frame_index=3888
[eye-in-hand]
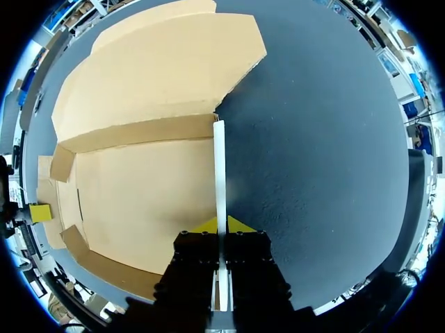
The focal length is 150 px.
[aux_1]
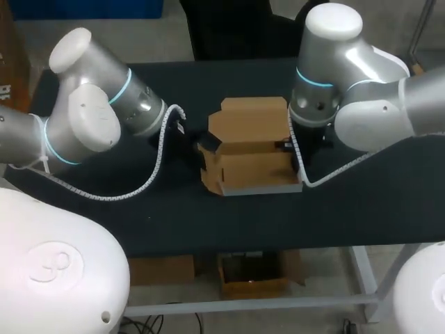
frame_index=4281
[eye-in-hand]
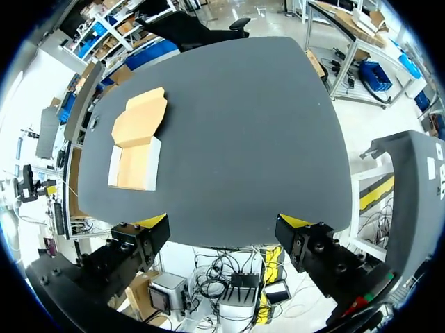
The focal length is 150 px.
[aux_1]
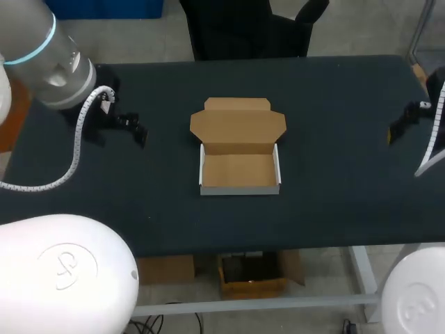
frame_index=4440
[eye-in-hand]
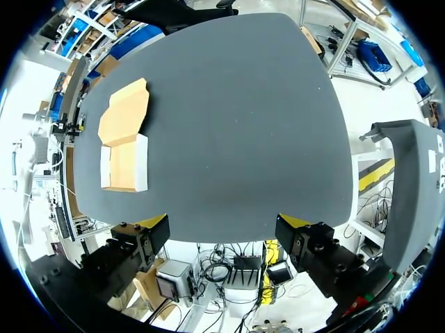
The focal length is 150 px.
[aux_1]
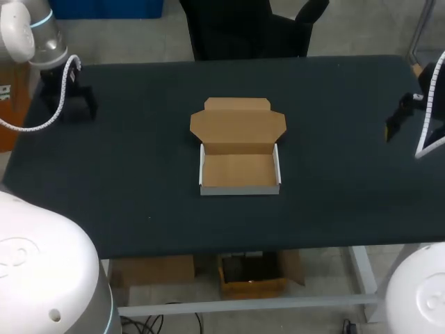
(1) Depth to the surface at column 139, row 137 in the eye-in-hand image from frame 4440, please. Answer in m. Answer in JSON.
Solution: {"answer_m": 0.318}
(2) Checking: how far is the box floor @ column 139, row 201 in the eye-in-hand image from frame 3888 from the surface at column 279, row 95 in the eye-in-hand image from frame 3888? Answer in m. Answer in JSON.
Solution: {"answer_m": 0.163}
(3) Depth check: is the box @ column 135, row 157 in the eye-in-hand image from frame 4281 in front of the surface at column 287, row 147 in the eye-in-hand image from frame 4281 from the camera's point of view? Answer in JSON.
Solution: {"answer": false}
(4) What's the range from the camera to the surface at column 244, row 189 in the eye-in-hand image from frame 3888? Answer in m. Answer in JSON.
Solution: {"answer_m": 0.117}
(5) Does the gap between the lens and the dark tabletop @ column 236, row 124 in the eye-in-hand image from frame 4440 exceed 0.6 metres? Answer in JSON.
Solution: {"answer": false}
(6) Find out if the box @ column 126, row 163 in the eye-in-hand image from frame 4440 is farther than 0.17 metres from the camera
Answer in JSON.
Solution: {"answer": true}
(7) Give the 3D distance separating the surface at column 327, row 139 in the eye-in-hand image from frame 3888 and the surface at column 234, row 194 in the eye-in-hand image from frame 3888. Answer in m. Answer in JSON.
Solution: {"answer_m": 0.105}
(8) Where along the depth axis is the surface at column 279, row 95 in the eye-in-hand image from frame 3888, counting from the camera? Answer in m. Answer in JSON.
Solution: {"answer_m": 0.118}
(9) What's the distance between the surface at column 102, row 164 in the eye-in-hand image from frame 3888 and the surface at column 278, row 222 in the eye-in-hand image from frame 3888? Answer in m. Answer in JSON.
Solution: {"answer_m": 0.188}
